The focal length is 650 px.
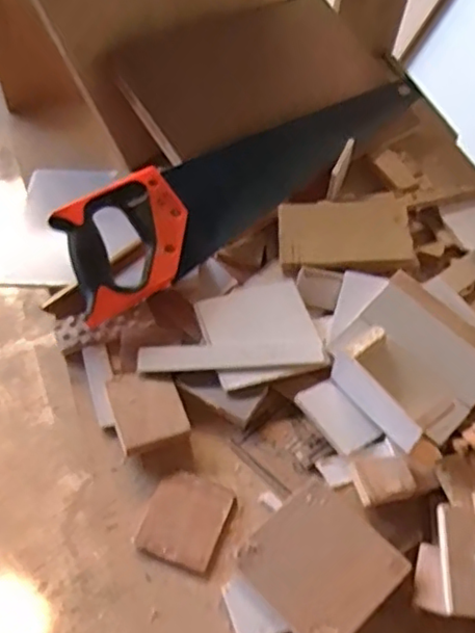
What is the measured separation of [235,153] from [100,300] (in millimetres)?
241

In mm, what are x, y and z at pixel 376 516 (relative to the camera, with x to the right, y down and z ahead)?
(114, 164, 524)

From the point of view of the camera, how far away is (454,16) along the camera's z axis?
133.6 cm

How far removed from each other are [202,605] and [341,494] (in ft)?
0.48

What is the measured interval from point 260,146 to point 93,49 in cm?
24.6

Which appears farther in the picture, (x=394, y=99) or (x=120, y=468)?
(x=394, y=99)

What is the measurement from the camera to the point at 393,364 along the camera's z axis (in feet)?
1.88

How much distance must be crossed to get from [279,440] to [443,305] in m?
0.22

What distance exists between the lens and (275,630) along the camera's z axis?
1.505ft

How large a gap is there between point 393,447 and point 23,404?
127.5 centimetres

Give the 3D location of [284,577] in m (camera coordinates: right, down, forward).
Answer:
(0.035, 0.197, 0.477)

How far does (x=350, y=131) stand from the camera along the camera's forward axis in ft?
2.60

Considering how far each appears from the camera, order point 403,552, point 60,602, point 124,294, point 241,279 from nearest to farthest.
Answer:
point 403,552 → point 124,294 → point 241,279 → point 60,602

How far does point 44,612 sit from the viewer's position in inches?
50.31

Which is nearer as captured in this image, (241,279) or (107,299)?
(107,299)

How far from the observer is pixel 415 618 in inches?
18.98

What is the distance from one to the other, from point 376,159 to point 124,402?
450 mm

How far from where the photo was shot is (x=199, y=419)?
0.58 metres

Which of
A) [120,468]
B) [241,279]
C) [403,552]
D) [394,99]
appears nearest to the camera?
[403,552]

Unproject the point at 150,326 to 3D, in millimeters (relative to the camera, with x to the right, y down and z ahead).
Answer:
(-87, 11, 643)

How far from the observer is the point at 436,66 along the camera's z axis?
133.8cm

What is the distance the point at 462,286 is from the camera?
0.68 m

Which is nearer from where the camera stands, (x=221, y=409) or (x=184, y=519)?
(x=184, y=519)
